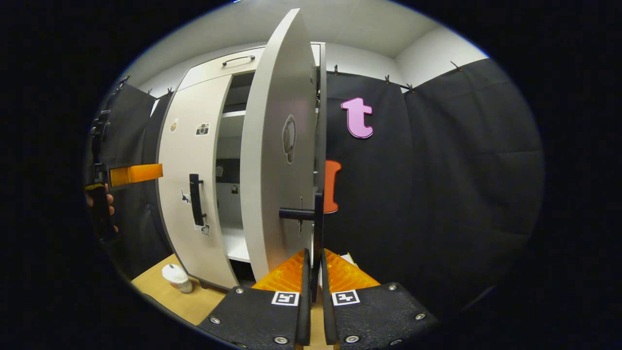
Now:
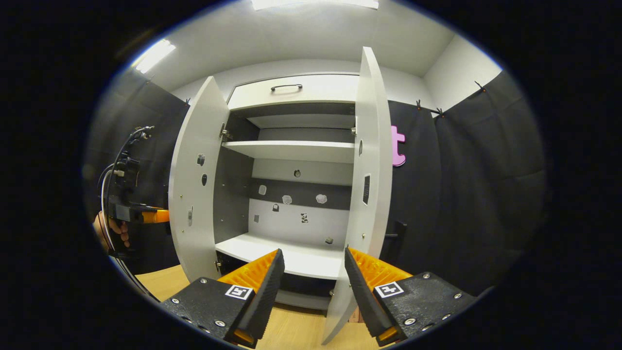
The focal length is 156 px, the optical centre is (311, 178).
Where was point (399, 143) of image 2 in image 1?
[366, 114]
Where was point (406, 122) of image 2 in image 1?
[374, 95]
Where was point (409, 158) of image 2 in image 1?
[377, 130]
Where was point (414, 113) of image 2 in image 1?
[382, 88]
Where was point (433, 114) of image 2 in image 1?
[403, 90]
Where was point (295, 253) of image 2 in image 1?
hidden
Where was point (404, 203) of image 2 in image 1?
[373, 178]
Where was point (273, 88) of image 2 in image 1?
[224, 63]
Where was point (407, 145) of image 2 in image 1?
[374, 117]
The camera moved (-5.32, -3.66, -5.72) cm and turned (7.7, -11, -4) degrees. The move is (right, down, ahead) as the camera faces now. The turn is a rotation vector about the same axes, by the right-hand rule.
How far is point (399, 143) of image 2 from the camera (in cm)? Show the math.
In image 1: (366, 114)
Lens distortion: too large to triangulate
Depth ≈ 88.3 cm
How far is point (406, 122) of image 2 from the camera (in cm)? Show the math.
In image 1: (374, 95)
Lens distortion: too large to triangulate
Depth ≈ 89.2 cm
